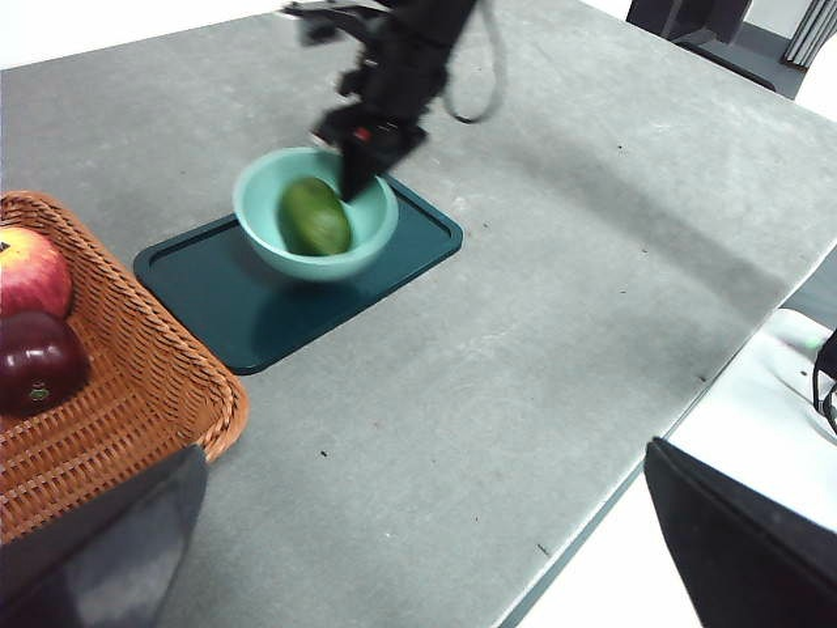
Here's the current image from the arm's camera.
What is the forward (approach-axis) distance from the jaw tips to the red apple at pixel [45, 365]? Answer in a sentence.
The approach depth from the fingertips to the red apple at pixel [45, 365] is about 23.1 centimeters.

Would the gripper still be short of the teal bowl at pixel [263, 182] after advancing 25 centimeters in the direction it points? (Y/N)
Y

The dark green tray at pixel [254, 314], the wicker basket at pixel [161, 395]: which is nearer to the fingertips? Answer in a sentence.
Of the dark green tray at pixel [254, 314] and the wicker basket at pixel [161, 395], the fingers are closer to the wicker basket.

Give the horizontal offset in the image from the fingertips to the red apple at pixel [45, 365]. Answer in a sentence.
The horizontal offset in the image from the tool tip to the red apple at pixel [45, 365] is 23.9 centimeters left.

